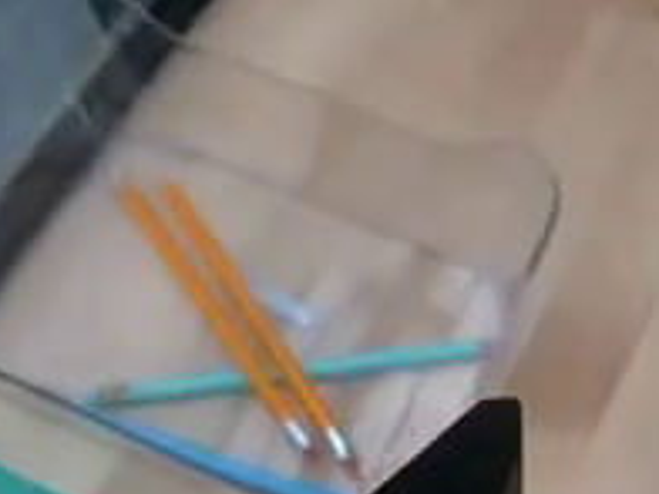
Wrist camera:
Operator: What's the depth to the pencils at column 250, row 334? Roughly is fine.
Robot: 52 cm
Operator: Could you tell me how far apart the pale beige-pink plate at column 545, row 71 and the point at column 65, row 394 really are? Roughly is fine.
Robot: Not visible
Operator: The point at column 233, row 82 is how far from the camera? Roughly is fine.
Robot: 59 cm
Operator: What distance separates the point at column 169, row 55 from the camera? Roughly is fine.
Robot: 60 cm
